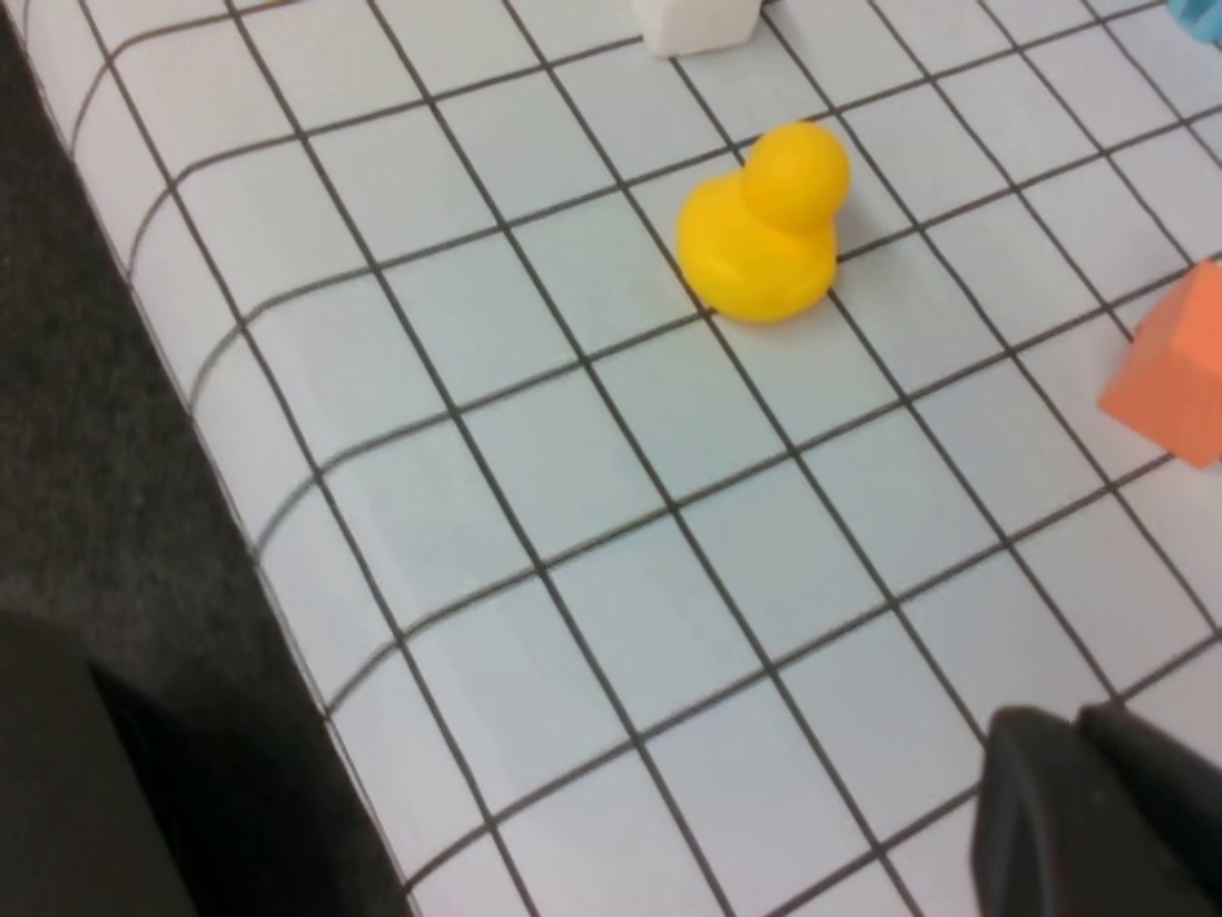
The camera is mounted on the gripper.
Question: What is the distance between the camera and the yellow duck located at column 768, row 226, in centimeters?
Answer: ~38.0 centimeters

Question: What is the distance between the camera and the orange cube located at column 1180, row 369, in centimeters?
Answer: ~38.1 centimeters

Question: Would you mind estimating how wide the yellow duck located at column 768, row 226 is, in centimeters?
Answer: ~5.3 centimeters

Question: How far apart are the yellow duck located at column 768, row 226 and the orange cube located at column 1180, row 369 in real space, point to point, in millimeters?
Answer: ~143 millimeters

